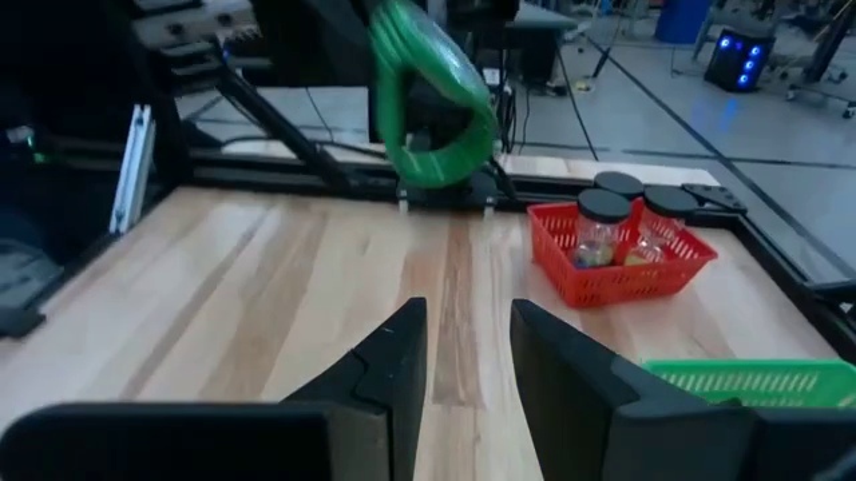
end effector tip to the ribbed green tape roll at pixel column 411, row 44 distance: 0.09 metres.
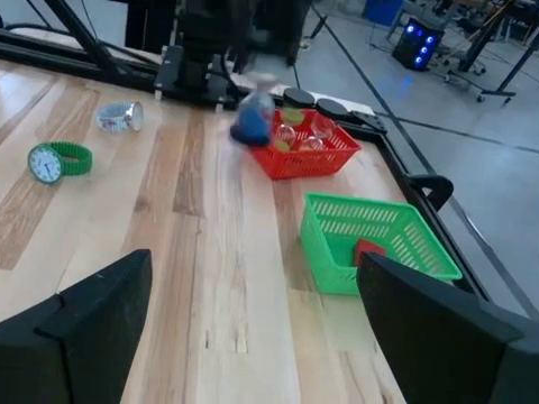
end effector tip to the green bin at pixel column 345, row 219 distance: 0.37 metres.
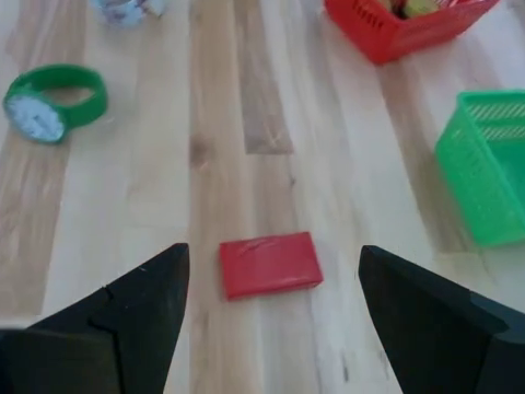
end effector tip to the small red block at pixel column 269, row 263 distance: 0.12 metres.
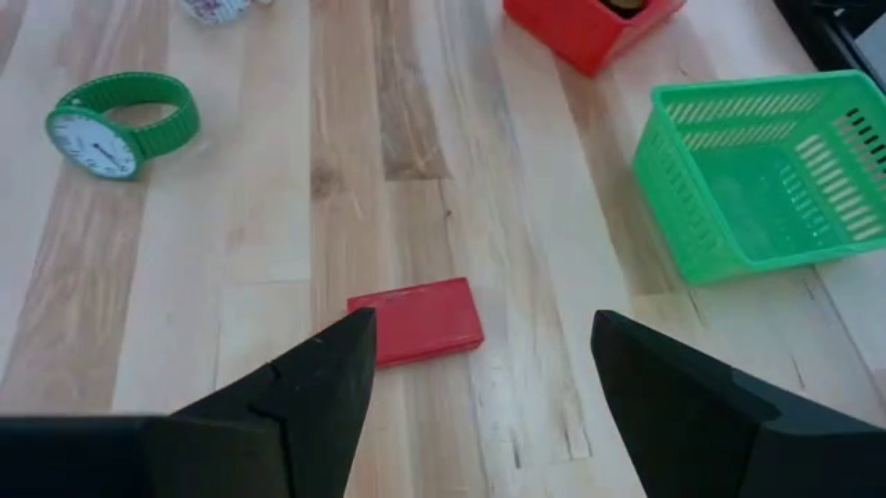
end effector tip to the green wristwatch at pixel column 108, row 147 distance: 0.23 metres.
